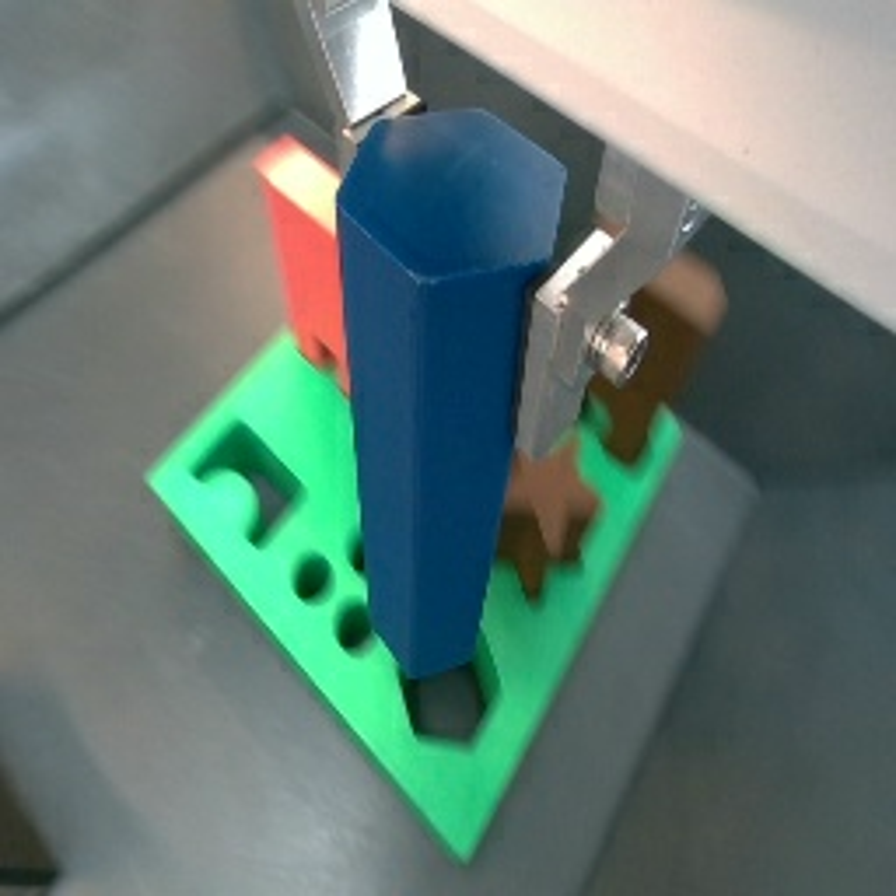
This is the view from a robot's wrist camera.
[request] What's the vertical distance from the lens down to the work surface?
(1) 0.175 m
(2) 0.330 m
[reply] 2
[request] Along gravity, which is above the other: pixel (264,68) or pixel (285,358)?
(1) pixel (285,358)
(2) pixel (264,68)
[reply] 1
